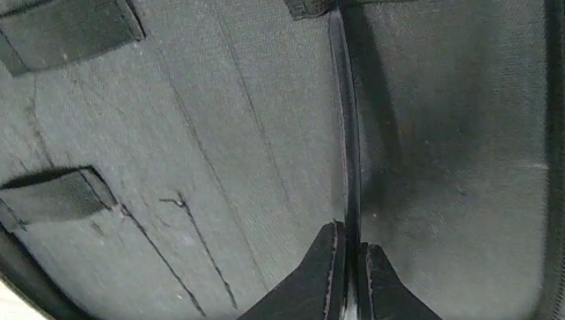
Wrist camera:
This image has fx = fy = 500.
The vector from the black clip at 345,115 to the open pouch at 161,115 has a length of 0.058 m.
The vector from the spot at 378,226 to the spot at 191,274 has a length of 0.082 m.
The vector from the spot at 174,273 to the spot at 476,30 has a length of 0.142 m.
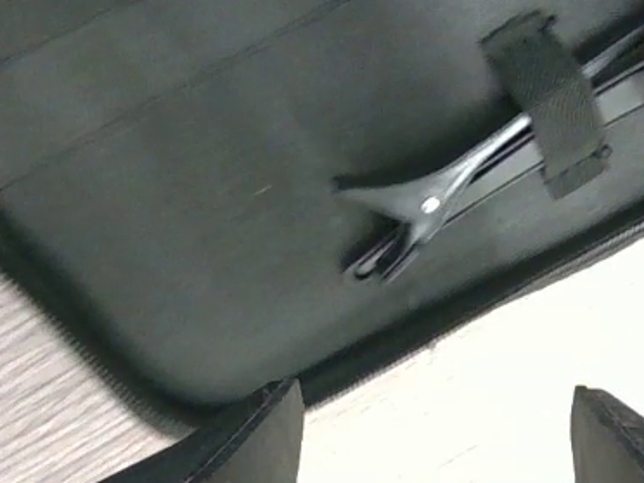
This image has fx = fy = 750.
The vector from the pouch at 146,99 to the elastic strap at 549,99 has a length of 0.093 m.
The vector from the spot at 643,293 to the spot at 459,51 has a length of 0.094 m.
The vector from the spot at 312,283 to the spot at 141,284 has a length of 0.042 m.
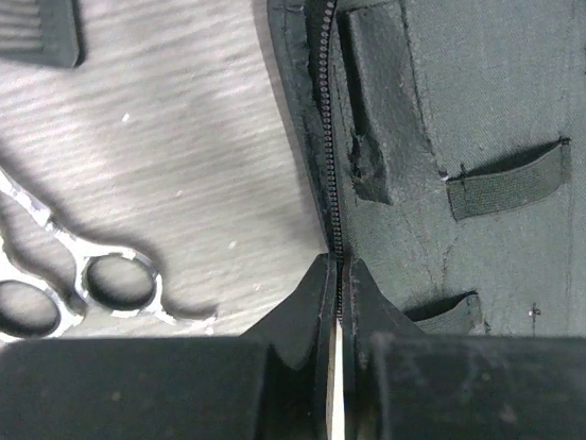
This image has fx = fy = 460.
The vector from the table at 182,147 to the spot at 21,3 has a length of 0.050 m.
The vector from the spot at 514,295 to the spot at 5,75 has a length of 0.171 m.
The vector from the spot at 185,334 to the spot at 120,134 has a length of 0.072 m.
